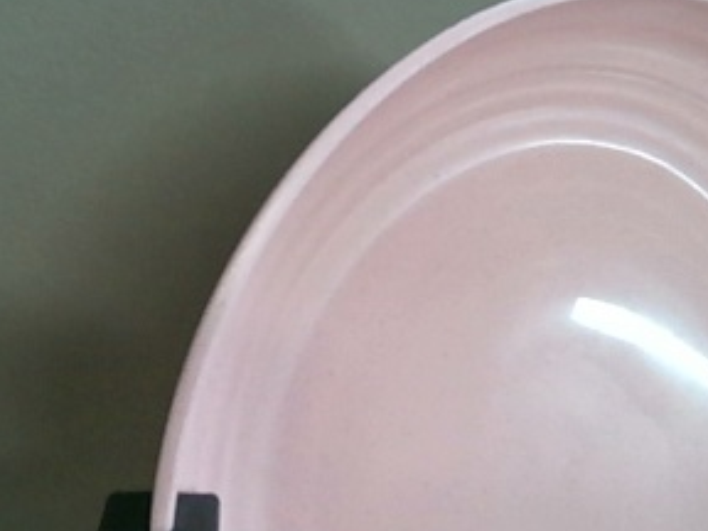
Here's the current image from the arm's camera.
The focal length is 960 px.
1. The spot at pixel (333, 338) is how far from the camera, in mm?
Roughly 168mm
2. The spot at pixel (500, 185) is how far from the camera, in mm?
Roughly 180mm
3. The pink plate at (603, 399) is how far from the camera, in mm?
Roughly 201mm
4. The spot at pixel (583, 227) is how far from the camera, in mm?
Roughly 191mm
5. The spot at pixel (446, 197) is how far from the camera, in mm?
Roughly 174mm
